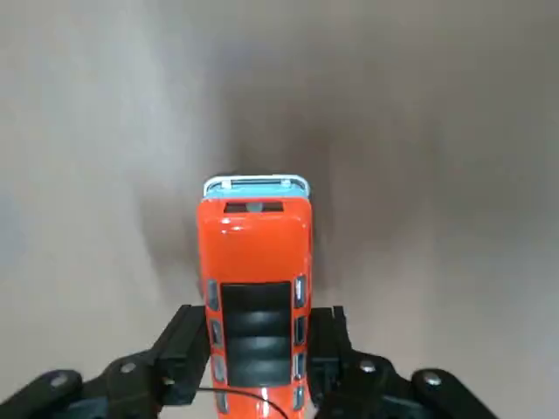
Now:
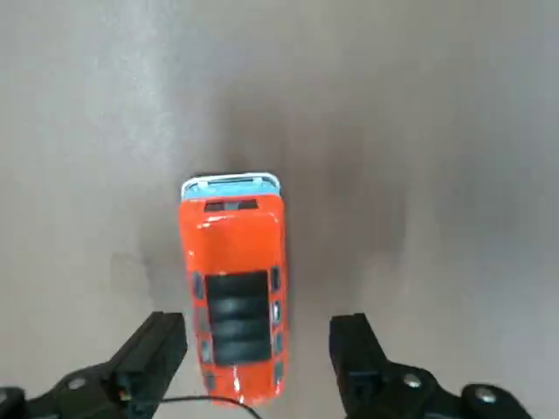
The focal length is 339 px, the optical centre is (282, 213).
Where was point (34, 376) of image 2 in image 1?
out of view
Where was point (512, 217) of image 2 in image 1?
out of view
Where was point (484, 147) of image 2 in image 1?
out of view
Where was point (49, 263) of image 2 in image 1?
out of view
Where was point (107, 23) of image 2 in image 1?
out of view
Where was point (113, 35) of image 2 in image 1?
out of view
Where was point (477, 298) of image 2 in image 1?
out of view
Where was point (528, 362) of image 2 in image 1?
out of view
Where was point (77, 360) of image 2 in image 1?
out of view
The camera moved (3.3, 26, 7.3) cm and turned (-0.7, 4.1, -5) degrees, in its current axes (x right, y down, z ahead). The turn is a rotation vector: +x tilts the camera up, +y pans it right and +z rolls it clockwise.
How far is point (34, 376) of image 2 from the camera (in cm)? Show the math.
Match in image 1: out of view, so can't triangulate
Depth by eye ≈ 20.9 cm
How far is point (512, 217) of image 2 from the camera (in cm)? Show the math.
Match in image 1: out of view, so can't triangulate
Depth by eye ≈ 21.9 cm
